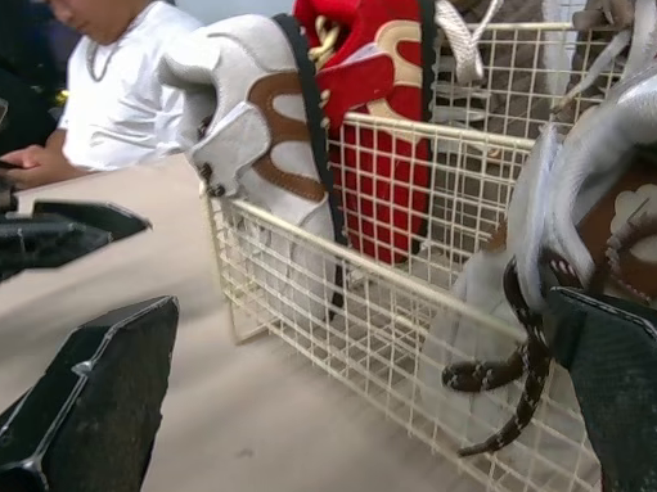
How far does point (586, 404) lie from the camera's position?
0.088 metres

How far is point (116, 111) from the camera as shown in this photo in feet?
3.048

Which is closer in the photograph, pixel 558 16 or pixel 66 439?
pixel 66 439

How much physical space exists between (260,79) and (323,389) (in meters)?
0.165

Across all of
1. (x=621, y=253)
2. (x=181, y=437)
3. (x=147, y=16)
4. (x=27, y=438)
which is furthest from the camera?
(x=147, y=16)

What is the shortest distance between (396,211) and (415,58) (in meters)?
0.080

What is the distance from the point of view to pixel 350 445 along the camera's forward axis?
238mm

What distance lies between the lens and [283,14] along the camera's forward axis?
0.263 metres

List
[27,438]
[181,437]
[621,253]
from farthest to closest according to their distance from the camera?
[181,437], [621,253], [27,438]

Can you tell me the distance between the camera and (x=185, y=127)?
10.36 inches

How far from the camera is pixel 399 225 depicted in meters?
0.282

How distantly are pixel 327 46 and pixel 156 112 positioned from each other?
0.763 meters

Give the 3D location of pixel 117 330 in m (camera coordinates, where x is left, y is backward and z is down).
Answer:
(0.032, -0.075, 0.013)

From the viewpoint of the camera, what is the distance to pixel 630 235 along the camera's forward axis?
0.385ft

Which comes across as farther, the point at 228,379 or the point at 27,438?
the point at 228,379

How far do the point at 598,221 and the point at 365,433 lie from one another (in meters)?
0.164

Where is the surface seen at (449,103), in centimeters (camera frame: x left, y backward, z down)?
(-7.0, -29.6, -8.3)

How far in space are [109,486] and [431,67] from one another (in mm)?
249

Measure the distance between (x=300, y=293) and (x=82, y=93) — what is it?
0.910 metres

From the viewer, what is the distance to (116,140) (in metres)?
0.943

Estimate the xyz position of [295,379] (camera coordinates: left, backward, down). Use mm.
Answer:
(19, -280, 75)

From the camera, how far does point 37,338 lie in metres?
0.318
